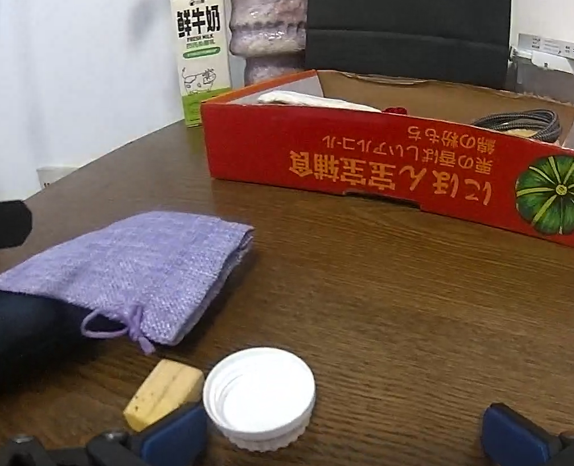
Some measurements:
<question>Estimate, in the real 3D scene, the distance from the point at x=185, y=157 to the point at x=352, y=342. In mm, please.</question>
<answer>336 mm</answer>
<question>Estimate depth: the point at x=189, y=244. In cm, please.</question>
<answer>21.6 cm</answer>
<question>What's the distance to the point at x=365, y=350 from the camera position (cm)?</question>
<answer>18.2 cm</answer>
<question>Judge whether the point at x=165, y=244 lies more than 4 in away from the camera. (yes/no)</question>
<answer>yes</answer>
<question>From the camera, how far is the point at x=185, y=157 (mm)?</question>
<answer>460 mm</answer>
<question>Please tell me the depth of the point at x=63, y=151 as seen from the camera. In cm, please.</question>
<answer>106.2 cm</answer>
